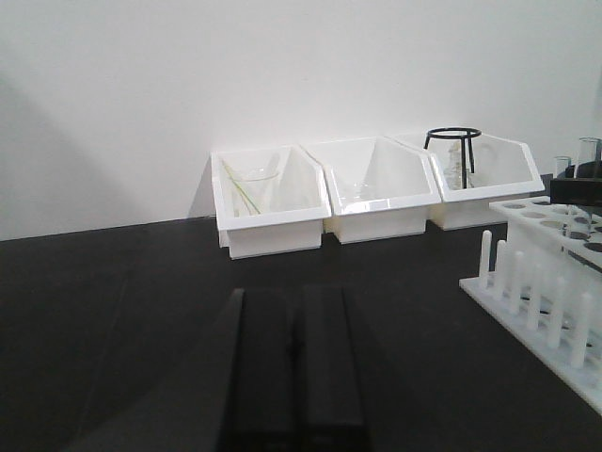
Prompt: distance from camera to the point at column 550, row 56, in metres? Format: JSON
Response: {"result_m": 0.865}

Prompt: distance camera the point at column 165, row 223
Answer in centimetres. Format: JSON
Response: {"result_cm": 80.4}

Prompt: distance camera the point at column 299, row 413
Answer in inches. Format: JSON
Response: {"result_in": 2.9}

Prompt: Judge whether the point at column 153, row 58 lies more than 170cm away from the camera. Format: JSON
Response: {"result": false}

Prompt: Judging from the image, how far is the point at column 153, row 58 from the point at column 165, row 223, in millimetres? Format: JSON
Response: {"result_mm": 272}

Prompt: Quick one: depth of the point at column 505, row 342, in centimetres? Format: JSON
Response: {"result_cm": 42.7}

